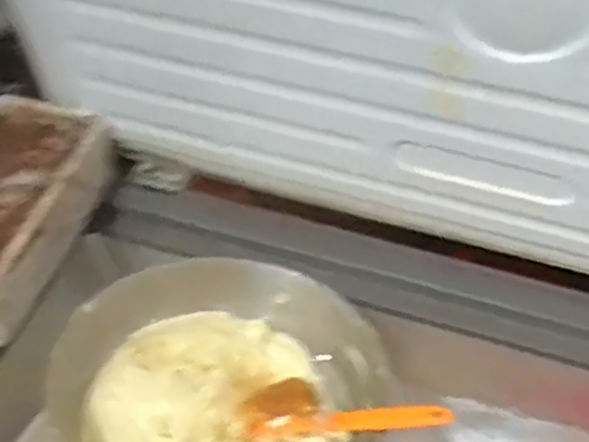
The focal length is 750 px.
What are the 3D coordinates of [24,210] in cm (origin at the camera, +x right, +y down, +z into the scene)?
(-21.6, -0.7, 61.0)

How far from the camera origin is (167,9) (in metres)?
0.56

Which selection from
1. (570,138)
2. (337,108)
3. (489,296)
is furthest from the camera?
(489,296)

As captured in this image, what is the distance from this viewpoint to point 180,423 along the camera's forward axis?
545 mm

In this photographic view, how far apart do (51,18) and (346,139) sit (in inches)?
9.78

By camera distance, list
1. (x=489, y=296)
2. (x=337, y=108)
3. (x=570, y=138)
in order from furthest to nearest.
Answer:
(x=489, y=296) → (x=337, y=108) → (x=570, y=138)

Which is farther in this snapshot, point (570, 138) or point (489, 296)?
point (489, 296)

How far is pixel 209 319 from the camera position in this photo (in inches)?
25.96

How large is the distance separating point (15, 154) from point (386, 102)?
319mm

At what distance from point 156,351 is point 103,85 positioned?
0.23 metres

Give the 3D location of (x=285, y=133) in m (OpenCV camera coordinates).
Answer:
(-0.007, -0.071, 0.627)

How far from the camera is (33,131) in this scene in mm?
670

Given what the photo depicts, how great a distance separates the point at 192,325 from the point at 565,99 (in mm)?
355

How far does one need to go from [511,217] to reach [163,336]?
0.31m

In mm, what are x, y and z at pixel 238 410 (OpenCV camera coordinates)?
(-43, 147, 571)

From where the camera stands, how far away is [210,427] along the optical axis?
55.2cm

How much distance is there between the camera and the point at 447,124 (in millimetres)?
548

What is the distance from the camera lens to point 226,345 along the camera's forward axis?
644mm

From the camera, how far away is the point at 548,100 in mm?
503

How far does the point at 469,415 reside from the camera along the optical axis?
713 mm

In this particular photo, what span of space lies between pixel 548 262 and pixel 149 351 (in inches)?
13.55

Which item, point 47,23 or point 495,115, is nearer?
point 495,115

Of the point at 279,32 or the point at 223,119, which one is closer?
the point at 279,32
